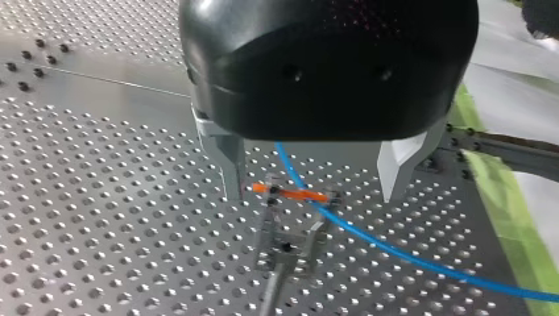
Q: camera distance: the point at (85, 198) less than the clip @ (285, 248)?
A: No.
Q: Which is at a greater distance from the camera, the point at (385, 232) or the point at (136, 79)?
A: The point at (136, 79).
Q: Camera-to-point at (125, 144) range? A rough figure will do.
A: About 41 cm.
Q: Given the point at (346, 191) and the point at (66, 279), return the one closer to the camera.
A: The point at (66, 279).
Q: Camera-to-point at (128, 137) range? A rough figure will do.
A: About 41 cm.
